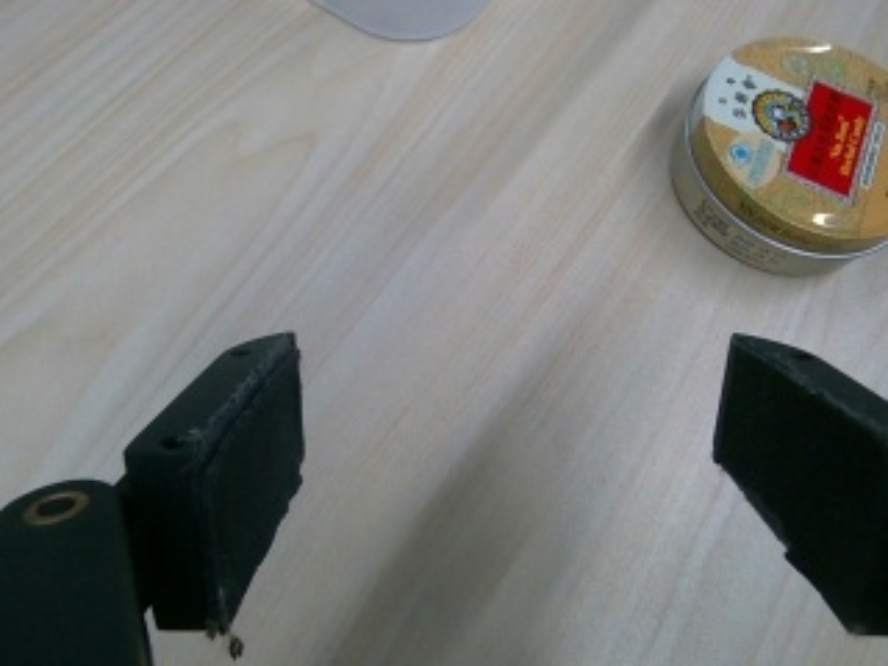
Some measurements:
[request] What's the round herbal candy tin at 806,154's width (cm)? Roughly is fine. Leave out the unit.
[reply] 7
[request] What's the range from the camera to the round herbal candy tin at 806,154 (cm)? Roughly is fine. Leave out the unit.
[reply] 17
